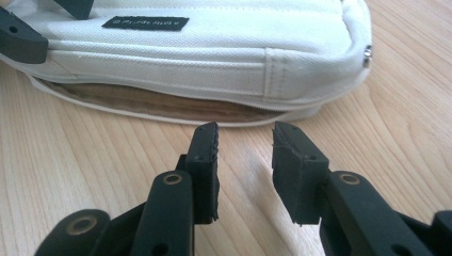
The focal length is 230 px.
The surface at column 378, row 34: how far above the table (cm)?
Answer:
0.0
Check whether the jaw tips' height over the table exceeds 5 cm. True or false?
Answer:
False.
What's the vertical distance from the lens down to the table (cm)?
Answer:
12.8
